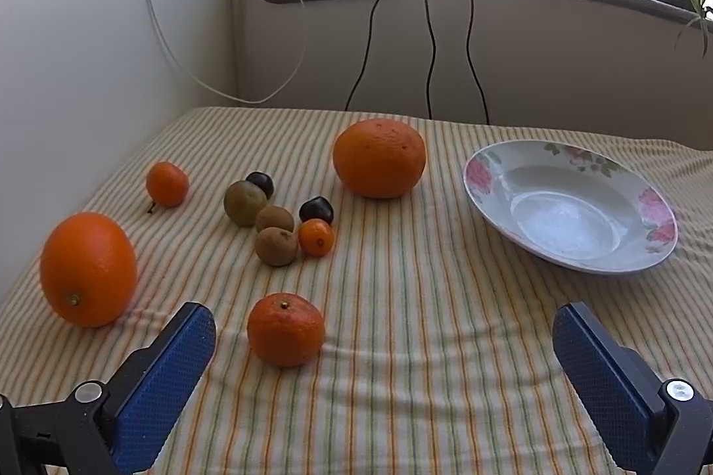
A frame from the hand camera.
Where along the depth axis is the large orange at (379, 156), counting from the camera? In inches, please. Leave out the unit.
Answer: 12.1
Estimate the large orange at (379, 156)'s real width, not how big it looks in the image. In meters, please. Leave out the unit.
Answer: 0.074
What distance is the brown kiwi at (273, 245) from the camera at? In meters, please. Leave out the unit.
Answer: 0.250
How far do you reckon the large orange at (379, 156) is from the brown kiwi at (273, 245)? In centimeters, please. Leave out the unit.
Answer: 10.7
